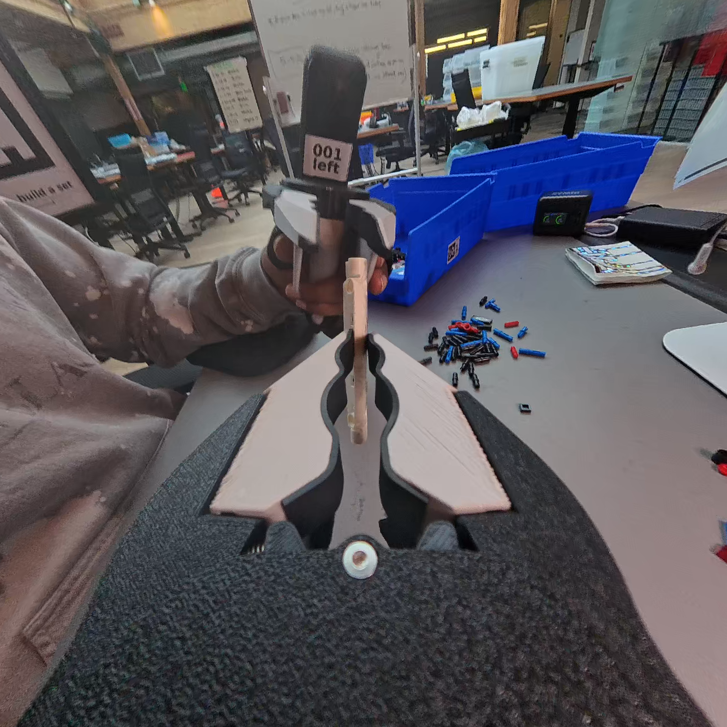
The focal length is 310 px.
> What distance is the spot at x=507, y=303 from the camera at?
roughly 0.39 m
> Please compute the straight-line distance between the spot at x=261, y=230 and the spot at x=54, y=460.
roughly 4.05 m
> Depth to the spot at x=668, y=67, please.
roughly 3.65 m
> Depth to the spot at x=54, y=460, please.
roughly 0.21 m
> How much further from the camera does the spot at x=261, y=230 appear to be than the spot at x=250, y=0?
roughly 2.04 m
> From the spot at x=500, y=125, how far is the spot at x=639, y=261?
roughly 2.35 m
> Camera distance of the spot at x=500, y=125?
roughly 2.09 m
